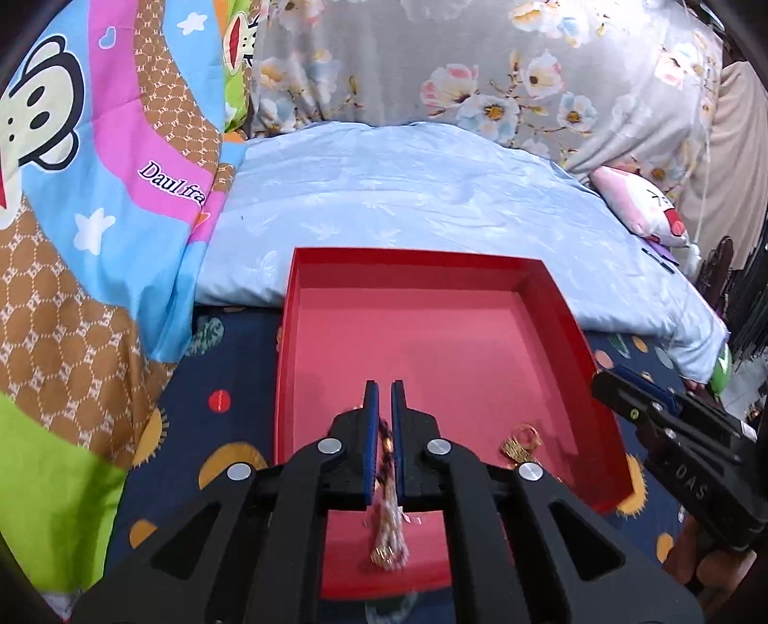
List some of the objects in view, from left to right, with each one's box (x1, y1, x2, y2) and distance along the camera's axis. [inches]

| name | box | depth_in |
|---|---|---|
| light blue blanket | [196, 123, 727, 382] | 20.6 |
| red box | [275, 248, 633, 600] | 10.1 |
| gold jewelry | [500, 438, 540, 469] | 7.6 |
| gold jewelry | [512, 423, 542, 453] | 8.1 |

